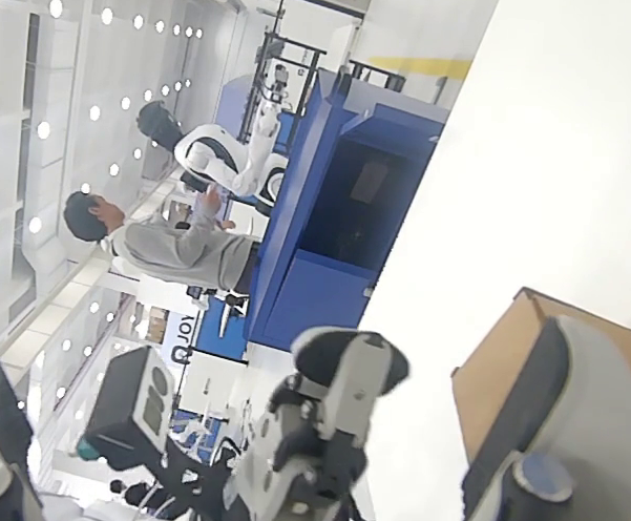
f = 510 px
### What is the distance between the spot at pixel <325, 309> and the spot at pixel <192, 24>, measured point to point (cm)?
They're about 602.8 cm apart.

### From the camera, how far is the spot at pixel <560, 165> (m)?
Approximately 0.443 m.

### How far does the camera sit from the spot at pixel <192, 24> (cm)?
Maybe 626.0 cm.

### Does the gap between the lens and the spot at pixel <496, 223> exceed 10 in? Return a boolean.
true

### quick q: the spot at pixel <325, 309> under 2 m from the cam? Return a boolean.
true

